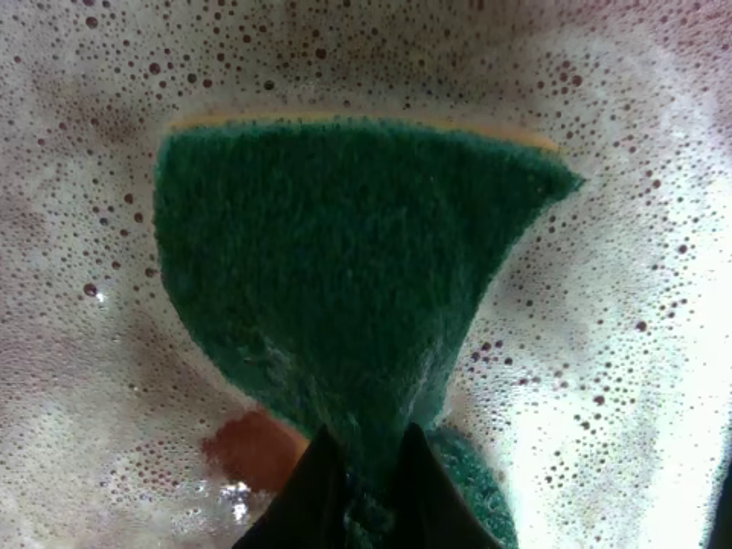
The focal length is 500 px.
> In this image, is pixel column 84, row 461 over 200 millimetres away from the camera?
no
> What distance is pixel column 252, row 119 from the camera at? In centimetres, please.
8.4 centimetres
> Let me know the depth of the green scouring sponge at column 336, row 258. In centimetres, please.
7.8 centimetres
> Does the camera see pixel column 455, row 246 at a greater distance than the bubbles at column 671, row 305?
no
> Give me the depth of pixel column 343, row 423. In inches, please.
3.1 inches
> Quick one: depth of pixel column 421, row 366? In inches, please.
3.2 inches
